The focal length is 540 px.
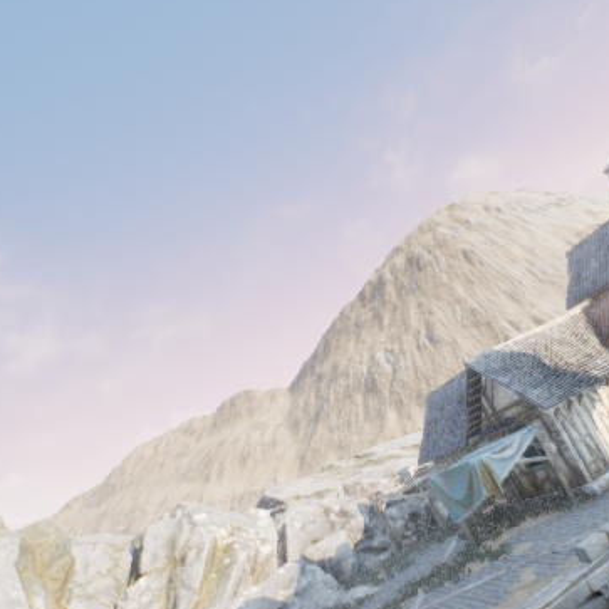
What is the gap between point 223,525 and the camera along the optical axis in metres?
28.1

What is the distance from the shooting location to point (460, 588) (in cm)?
1488

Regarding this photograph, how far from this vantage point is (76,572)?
26.5m

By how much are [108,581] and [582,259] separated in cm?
2975

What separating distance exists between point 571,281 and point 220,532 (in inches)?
911

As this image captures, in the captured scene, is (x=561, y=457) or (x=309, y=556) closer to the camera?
(x=561, y=457)

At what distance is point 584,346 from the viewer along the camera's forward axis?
2098cm

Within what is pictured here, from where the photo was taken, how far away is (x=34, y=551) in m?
27.9

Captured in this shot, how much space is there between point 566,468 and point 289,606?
12978 mm

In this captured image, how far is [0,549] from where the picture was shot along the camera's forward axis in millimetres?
26250

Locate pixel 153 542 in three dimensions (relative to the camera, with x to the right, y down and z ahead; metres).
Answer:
(-7.52, 12.34, 27.65)

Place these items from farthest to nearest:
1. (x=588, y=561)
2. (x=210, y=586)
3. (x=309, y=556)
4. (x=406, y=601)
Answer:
(x=309, y=556) → (x=210, y=586) → (x=406, y=601) → (x=588, y=561)

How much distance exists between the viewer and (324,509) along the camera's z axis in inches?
1201

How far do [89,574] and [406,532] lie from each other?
51.6 ft

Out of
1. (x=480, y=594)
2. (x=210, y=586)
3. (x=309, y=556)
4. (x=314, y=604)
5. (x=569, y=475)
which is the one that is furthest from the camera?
(x=309, y=556)

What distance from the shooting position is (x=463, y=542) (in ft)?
65.8

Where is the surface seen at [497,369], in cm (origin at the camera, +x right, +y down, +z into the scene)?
(752, 255, 1966)

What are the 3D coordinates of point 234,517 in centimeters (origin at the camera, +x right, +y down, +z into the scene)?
(-367, 1174, 2894)

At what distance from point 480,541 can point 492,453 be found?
13.2 feet

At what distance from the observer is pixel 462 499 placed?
17.4 metres

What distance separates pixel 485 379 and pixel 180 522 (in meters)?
18.0

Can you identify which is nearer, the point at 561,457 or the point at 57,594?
the point at 561,457

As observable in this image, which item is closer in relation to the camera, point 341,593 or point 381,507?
point 341,593
